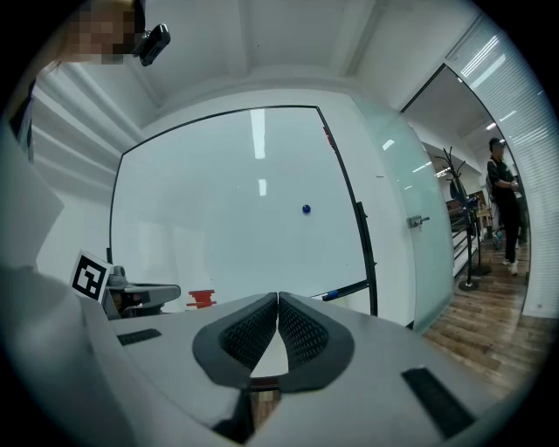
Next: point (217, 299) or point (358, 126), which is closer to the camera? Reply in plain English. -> Of the two, point (217, 299) and point (358, 126), the one nearest the camera is point (217, 299).
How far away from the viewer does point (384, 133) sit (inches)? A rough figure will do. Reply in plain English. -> The camera sees point (384, 133) at a depth of 38 inches.
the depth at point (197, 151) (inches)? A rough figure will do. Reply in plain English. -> The camera is separated from point (197, 151) by 19 inches.
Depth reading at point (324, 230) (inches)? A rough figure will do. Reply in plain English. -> In camera coordinates, point (324, 230) has a depth of 18 inches.
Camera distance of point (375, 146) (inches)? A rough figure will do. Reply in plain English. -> Judging by eye, point (375, 146) is 37 inches from the camera.
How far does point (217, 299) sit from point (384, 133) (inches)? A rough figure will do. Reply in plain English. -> Taking depth into account, point (384, 133) and point (217, 299) are 72 inches apart.
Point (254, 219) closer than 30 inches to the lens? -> yes
